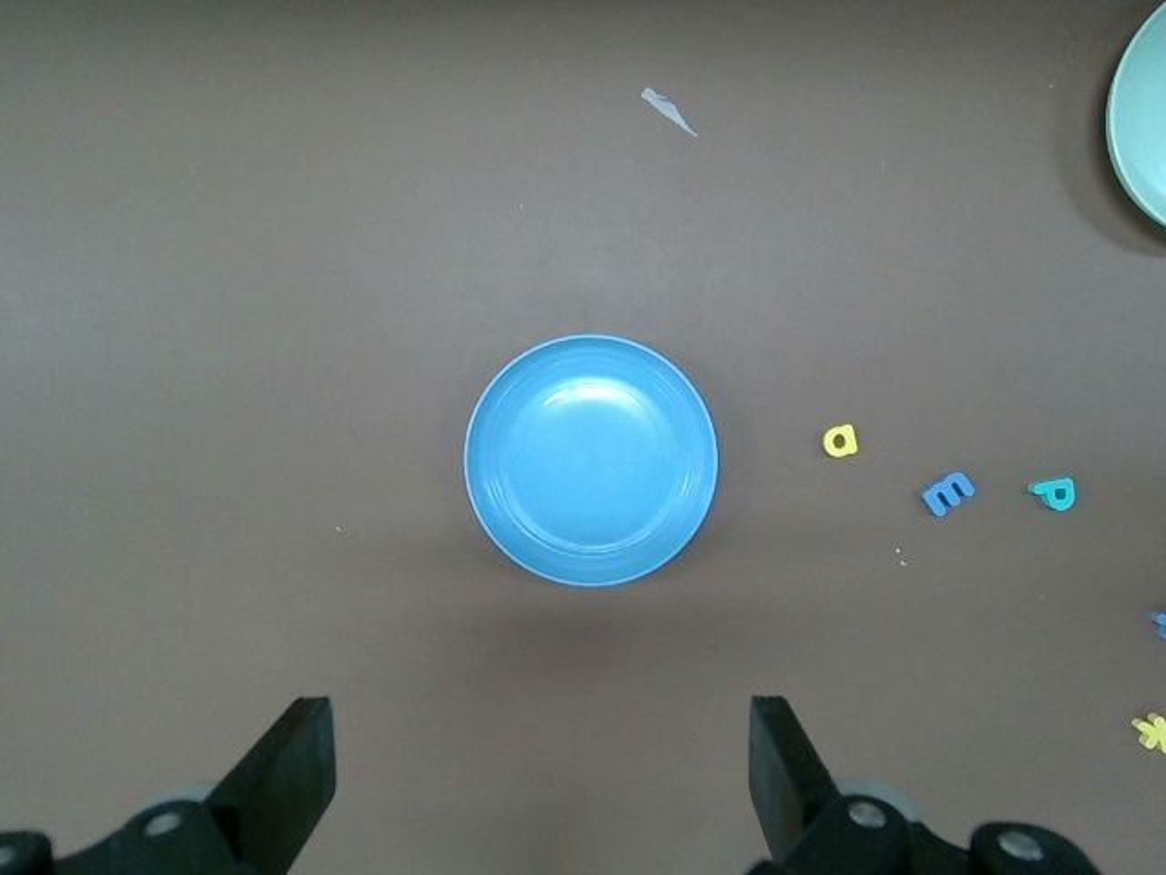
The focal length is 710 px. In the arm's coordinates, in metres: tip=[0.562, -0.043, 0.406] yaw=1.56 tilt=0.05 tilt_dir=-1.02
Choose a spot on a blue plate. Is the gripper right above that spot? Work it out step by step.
Blue plate: pixel (589, 438)
Where the gripper would land: (598, 464)
Error right in the picture ~ -0.007 m
Error up in the picture ~ 0.021 m
Picture right, in the arm's axes = (cos(yaw), sin(yaw)) = (cos(1.56), sin(1.56)) = (0.011, 1.000)
Picture up, in the arm's axes = (-sin(yaw), cos(yaw)) = (-1.000, 0.011)
Move = error right * picture right + error up * picture up = -0.007 * (0.011, 1.000) + 0.021 * (-1.000, 0.011) = (-0.021, -0.007) m
Target = tip + move = (0.562, -0.043) + (-0.021, -0.007) = (0.541, -0.050) m
Distance to move = sqrt((-0.021)**2 + (-0.007)**2) = 0.022 m
Lined up (within 0.02 m)? 0.022 >= 0.02, so no
